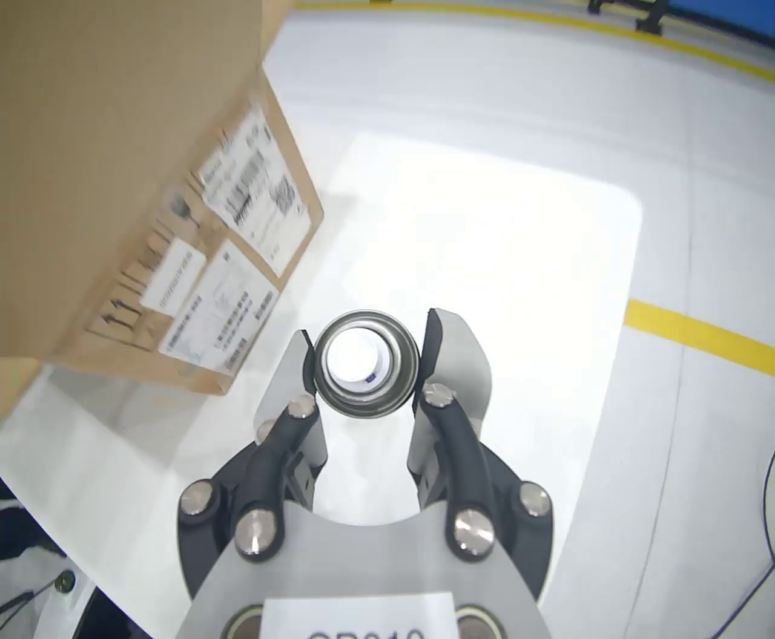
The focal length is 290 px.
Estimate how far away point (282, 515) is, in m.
0.062
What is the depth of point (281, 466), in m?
0.075
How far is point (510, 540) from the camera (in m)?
0.065
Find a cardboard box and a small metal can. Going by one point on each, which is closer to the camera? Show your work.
Cardboard box: at (138, 112), depth ≈ 13.3 cm
Small metal can: at (367, 356), depth ≈ 10.2 cm
Comparison: 10.2 < 13.3
Closer to the camera: small metal can
